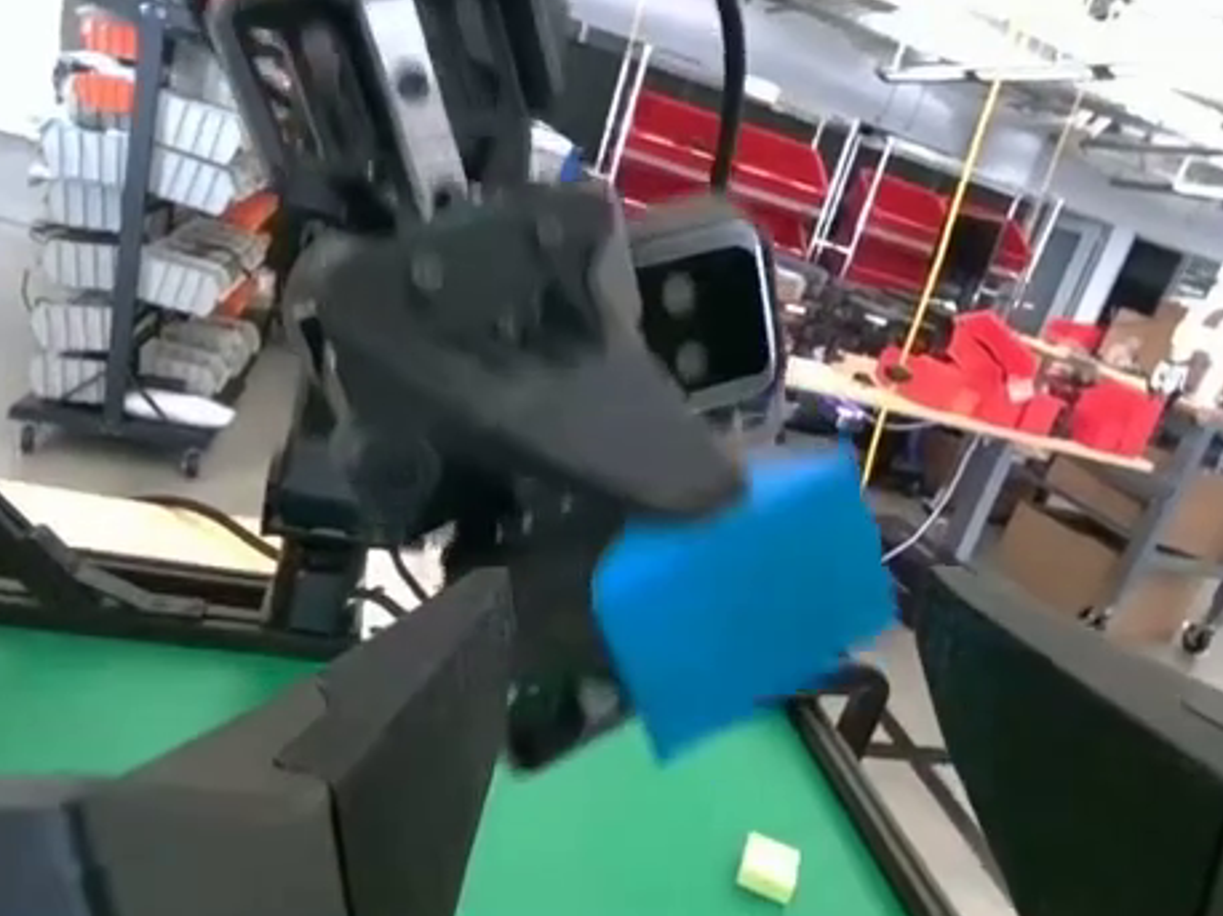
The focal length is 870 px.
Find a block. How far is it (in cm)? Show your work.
Pixel: (746, 604)
Edge pixels: (611, 657), (873, 523)
Size in the image = √((873 − 611)² + (657 − 523)²) = 294 px
True size ≈ 3.9 cm
Distance = focal length × true size ÷ size in the image = 870 × 3.9 ÷ 294 = 11.5 cm
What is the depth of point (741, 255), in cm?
20.9
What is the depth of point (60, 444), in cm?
232.7
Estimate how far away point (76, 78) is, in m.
2.08
